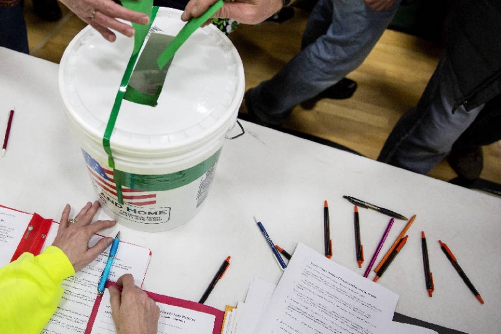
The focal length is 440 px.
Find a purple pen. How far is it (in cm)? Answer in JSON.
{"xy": [379, 247], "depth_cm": 84.0}
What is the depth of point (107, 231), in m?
0.84
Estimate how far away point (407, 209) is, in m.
0.89
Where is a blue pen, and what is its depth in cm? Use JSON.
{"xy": [108, 265], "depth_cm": 79.0}
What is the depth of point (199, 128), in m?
0.63
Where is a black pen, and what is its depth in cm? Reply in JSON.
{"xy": [460, 270], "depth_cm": 82.0}
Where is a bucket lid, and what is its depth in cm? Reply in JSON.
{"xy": [179, 100], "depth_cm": 65.4}
